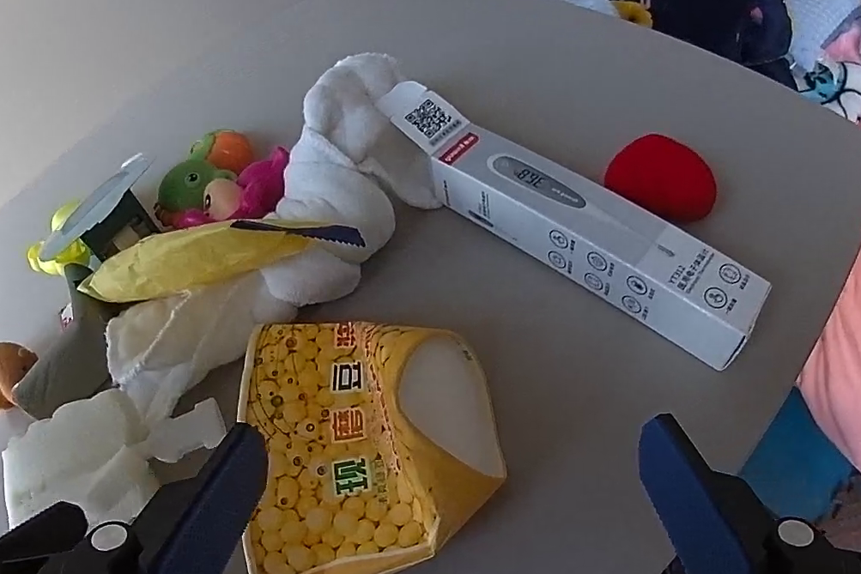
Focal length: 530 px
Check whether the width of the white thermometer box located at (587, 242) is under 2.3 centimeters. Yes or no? No.
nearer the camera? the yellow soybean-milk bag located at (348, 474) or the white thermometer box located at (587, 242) The yellow soybean-milk bag.
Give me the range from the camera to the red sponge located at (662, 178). Roughly 0.202 meters.
